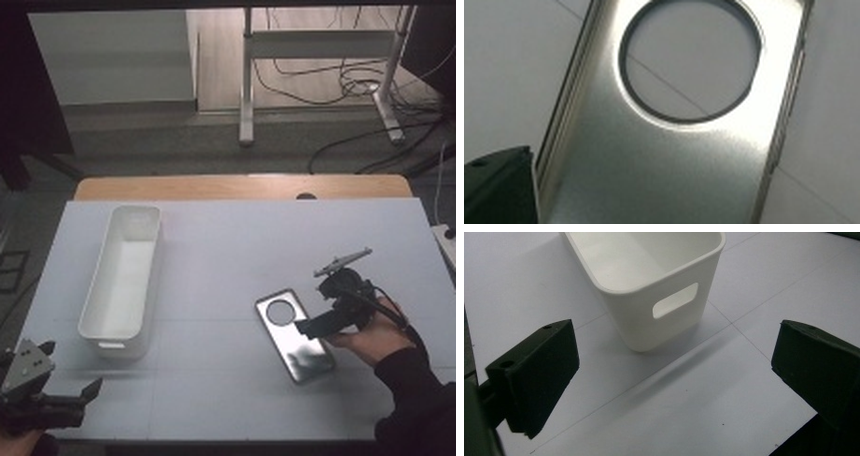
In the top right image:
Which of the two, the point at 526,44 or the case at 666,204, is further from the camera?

point at 526,44

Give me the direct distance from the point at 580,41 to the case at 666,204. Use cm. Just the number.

6.9

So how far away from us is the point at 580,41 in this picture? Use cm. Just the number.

17.4

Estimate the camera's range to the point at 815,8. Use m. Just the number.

0.165

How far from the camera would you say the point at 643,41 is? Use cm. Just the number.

17.5

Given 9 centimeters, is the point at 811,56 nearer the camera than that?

no

